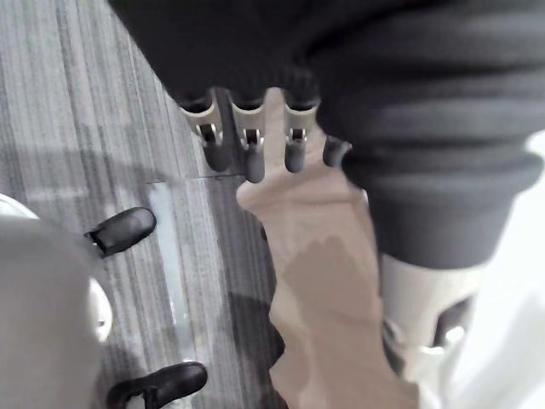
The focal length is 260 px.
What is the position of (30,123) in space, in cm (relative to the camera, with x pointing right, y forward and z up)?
(-48.7, 50.0, 17.4)

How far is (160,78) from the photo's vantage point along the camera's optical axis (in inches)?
3.24

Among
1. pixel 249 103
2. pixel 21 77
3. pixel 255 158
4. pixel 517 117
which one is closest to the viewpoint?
pixel 517 117

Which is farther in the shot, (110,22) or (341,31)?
(110,22)

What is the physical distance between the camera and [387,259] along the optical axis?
0.065 metres

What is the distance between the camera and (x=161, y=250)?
60.1 cm

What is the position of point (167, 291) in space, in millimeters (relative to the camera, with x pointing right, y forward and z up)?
(-263, 605, -186)

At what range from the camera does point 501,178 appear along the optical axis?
0.161 ft

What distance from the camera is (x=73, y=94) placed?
53.3 centimetres

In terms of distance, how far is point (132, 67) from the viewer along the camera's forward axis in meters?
0.585

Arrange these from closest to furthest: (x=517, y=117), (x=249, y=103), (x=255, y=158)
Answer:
(x=517, y=117)
(x=249, y=103)
(x=255, y=158)

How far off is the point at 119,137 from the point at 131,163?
5.9 cm

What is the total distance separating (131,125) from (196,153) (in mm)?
148

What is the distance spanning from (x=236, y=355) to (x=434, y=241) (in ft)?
2.421

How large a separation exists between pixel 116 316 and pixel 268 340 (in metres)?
0.387

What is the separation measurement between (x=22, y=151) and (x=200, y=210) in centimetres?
35.3

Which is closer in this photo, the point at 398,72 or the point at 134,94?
the point at 398,72

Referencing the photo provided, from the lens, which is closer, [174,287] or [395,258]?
[395,258]

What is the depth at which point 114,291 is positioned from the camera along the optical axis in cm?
55.6

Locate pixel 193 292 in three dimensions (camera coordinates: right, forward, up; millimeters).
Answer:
(-211, 633, -197)

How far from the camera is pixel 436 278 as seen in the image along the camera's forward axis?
2.34 inches

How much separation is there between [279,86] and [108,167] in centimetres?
60.9

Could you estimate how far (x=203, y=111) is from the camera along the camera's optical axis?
0.112 m
